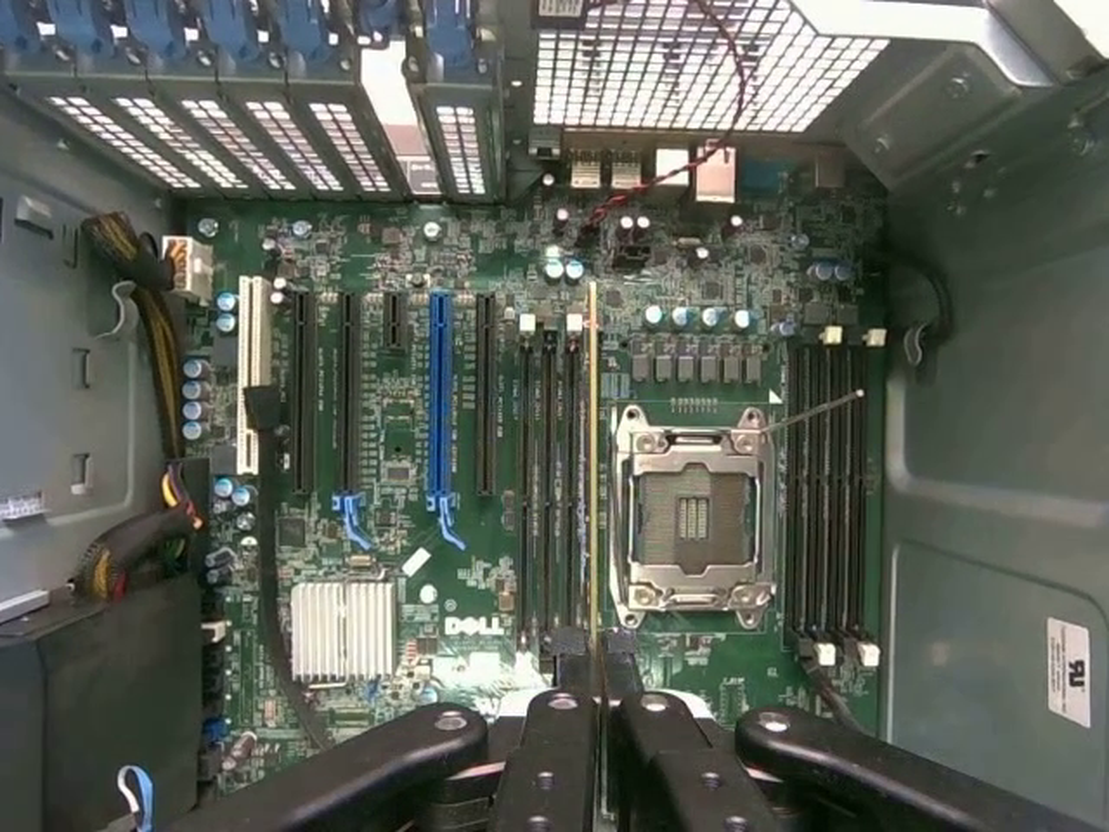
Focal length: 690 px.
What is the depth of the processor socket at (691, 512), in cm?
31.5
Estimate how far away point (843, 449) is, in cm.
31.8
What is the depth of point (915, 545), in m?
0.299
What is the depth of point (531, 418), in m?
0.311
